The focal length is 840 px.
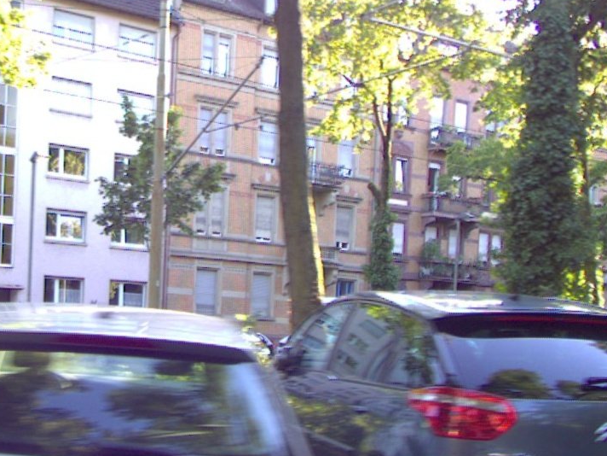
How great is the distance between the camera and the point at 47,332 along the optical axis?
264cm

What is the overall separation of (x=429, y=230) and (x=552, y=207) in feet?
118

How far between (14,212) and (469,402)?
32.2m

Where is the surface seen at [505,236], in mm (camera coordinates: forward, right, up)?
(13491, 2860, -161)

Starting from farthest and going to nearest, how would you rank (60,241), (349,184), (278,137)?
(349,184) → (60,241) → (278,137)

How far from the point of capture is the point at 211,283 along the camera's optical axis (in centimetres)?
4055

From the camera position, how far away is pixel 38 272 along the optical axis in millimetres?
34498

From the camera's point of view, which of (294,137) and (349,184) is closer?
(294,137)

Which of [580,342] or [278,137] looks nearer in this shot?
[580,342]

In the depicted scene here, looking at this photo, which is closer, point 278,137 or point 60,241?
point 278,137

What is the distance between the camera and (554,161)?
1355 centimetres

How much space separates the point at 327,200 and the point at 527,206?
32.3 meters

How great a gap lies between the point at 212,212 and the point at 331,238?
679 cm

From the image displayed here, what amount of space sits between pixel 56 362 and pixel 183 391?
1.43ft

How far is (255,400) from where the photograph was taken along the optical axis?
277cm

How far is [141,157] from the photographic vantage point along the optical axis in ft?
78.0

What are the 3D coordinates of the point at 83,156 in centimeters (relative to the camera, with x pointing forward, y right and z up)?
(3642, -958, 310)

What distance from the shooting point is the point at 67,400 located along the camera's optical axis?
2.65 meters

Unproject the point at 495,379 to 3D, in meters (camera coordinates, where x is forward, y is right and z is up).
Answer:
(4.50, 0.94, -0.74)

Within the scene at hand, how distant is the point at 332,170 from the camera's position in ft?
151

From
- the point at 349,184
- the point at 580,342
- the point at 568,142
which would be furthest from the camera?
the point at 349,184

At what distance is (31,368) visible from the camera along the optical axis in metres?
2.57

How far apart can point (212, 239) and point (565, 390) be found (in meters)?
36.5
